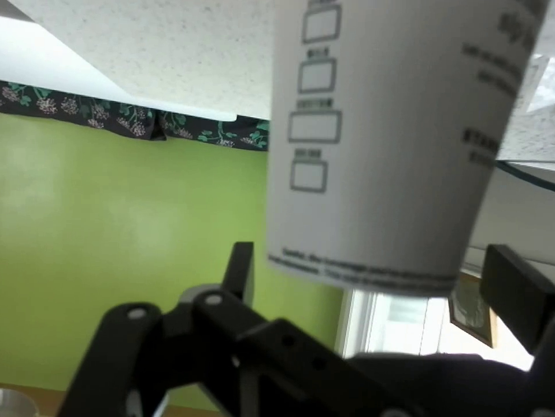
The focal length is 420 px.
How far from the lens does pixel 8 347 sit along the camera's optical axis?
223.6 cm

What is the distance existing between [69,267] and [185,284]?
1.972 ft

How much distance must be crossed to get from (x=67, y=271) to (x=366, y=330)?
154.8 cm

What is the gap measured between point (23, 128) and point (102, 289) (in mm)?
911

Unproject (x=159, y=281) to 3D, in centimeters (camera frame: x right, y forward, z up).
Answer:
(-62.3, 226.4, -38.5)

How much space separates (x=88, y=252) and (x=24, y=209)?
0.384 metres

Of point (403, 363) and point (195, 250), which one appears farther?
point (195, 250)

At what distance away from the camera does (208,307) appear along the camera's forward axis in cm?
11.0

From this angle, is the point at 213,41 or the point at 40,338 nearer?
the point at 213,41

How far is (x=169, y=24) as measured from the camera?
216 millimetres

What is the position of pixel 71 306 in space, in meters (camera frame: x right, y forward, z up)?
(-1.073, 2.244, -0.513)

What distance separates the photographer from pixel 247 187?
2.259 metres

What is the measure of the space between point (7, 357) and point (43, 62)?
177.4 cm

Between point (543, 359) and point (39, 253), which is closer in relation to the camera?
point (543, 359)

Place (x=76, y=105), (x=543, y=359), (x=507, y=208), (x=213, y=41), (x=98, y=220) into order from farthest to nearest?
(x=98, y=220), (x=76, y=105), (x=507, y=208), (x=213, y=41), (x=543, y=359)

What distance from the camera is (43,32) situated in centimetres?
88.2

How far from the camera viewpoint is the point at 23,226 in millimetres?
2210

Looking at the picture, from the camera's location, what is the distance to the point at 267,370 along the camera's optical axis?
3.45 inches

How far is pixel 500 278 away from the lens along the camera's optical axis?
0.144 metres

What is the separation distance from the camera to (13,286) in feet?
7.286

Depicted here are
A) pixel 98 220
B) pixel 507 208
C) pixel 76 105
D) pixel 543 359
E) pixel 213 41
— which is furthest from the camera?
pixel 98 220

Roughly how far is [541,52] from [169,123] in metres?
2.018

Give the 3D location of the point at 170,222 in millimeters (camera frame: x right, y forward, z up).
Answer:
(-564, 2251, -72)
